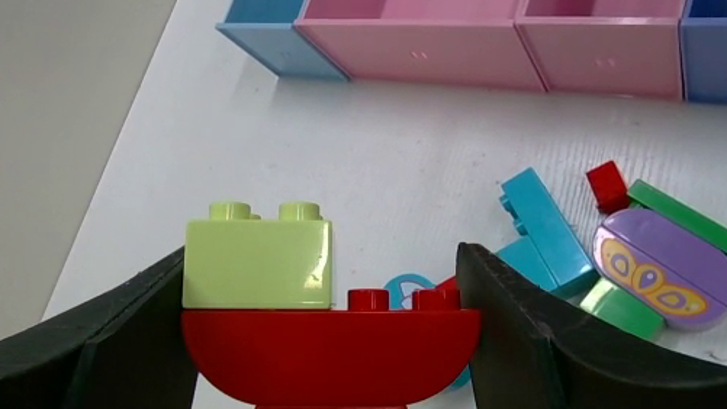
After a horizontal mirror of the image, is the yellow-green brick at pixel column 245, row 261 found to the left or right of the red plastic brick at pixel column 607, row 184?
Right.
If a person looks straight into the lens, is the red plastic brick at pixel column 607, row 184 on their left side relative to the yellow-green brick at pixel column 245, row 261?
Yes.
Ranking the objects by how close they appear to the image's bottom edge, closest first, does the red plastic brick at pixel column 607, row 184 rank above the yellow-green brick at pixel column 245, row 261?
No.
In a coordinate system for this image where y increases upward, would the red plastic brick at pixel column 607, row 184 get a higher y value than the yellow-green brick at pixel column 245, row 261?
Yes.
